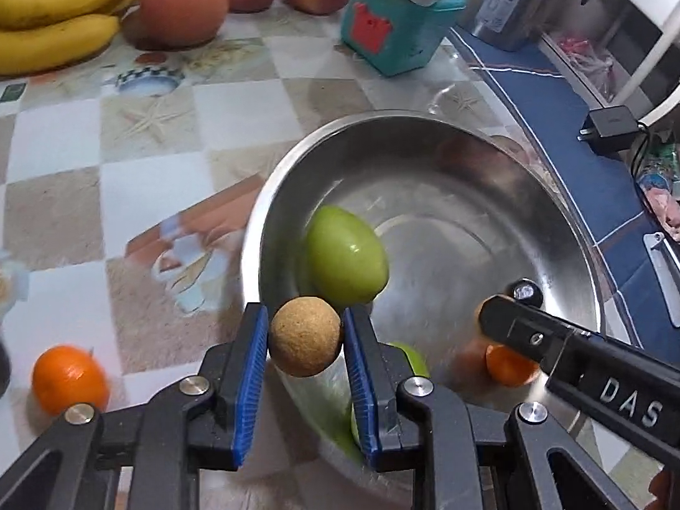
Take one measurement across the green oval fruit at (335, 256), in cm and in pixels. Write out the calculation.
Actual size ≈ 3.8 cm
Opposite edges: (307, 263), (382, 245)
Size in pixels = √((382 − 307)² + (263 − 245)²) = 77 px
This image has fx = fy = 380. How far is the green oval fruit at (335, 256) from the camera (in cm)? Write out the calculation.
Distance from the camera = focal length × actual size / size in pixels = 380 × 3.8 / 77 = 18.8 cm
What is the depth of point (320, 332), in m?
0.118
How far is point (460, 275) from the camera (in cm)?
22.4
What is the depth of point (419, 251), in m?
0.227
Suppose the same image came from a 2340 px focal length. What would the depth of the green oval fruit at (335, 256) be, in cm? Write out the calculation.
Distance from the camera = focal length × actual size / size in pixels = 2340 × 3.8 / 77 = 115.5 cm
